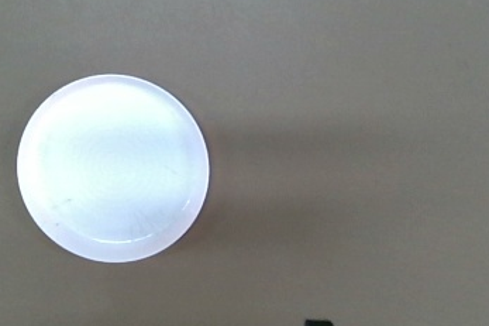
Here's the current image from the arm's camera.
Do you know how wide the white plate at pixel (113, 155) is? Approximately 184 millimeters.
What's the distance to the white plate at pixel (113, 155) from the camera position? Approximately 536 millimeters.
